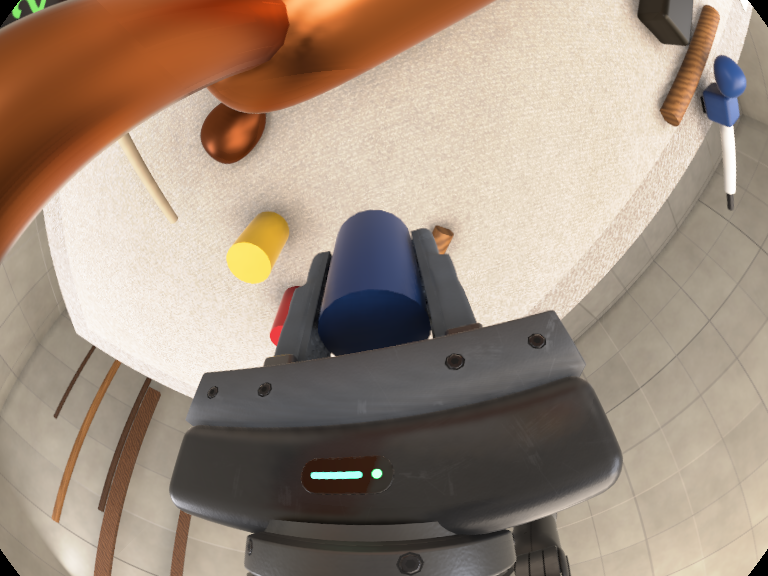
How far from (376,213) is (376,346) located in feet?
0.233

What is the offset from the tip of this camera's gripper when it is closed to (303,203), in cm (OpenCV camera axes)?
(-7.5, -6.7, 11.1)

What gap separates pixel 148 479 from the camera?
85.7 centimetres

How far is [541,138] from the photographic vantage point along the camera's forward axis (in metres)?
0.223

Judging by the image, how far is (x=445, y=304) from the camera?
9.4cm

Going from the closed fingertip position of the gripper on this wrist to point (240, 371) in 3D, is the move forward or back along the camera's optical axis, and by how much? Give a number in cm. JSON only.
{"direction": "back", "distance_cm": 7.8}

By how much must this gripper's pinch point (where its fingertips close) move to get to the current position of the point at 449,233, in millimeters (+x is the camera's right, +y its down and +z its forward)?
(73, -38, 125)

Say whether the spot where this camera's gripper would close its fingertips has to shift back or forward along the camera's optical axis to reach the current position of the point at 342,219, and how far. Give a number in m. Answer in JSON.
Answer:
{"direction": "forward", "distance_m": 0.124}

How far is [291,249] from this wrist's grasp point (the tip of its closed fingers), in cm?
17.5

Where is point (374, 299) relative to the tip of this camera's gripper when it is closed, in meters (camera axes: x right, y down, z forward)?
(0.002, 0.022, -0.057)

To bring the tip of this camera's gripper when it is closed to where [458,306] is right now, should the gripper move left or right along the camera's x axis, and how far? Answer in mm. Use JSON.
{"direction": "right", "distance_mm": 31}

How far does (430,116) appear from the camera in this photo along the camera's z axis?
0.708 ft

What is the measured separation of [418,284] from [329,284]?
0.035 m

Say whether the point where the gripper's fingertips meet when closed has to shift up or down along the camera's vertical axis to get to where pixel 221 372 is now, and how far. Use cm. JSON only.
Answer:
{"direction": "down", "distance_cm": 4.5}

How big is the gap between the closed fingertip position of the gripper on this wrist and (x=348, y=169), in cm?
13.4

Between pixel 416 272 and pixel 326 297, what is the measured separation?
0.040 meters

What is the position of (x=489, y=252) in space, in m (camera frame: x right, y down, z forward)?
(0.122, -0.041, 0.307)

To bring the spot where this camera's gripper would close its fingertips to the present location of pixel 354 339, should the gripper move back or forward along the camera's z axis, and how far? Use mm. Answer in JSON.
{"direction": "back", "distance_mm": 45}

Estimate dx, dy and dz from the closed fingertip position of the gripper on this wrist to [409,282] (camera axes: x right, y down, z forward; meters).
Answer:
(0.015, 0.016, -0.049)

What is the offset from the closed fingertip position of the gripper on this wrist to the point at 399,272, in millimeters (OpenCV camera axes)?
(11, 12, -48)
